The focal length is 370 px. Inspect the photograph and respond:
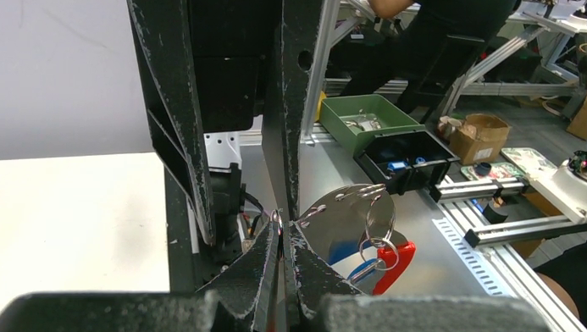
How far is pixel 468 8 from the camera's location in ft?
5.119

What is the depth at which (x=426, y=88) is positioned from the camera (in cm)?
194.0

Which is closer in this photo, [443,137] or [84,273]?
[84,273]

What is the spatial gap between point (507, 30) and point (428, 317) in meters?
3.529

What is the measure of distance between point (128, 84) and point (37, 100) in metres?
0.166

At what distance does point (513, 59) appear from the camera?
3036 millimetres

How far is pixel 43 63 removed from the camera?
2.131 ft

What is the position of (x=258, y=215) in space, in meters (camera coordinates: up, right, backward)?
(-0.085, -0.060, -0.625)

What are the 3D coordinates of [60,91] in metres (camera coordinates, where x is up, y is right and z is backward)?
(0.139, -0.438, -0.684)

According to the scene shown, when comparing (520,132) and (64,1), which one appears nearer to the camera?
(64,1)

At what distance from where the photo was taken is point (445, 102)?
2645mm

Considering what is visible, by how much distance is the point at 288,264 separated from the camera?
0.097 metres

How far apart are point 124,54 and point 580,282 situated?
3.260 feet

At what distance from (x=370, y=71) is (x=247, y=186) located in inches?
65.22

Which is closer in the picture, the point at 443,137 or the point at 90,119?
the point at 90,119

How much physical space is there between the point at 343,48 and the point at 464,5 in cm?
90.6

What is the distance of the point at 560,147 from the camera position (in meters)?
2.972

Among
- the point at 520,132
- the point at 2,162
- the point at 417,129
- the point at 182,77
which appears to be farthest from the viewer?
the point at 520,132

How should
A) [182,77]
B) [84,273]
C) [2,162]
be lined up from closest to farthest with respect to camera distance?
1. [182,77]
2. [84,273]
3. [2,162]

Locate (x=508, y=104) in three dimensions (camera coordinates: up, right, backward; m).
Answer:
(0.572, 2.011, -3.475)

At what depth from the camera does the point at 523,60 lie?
308.6cm

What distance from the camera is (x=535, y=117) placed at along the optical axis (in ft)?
11.021

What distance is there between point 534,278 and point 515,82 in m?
3.058
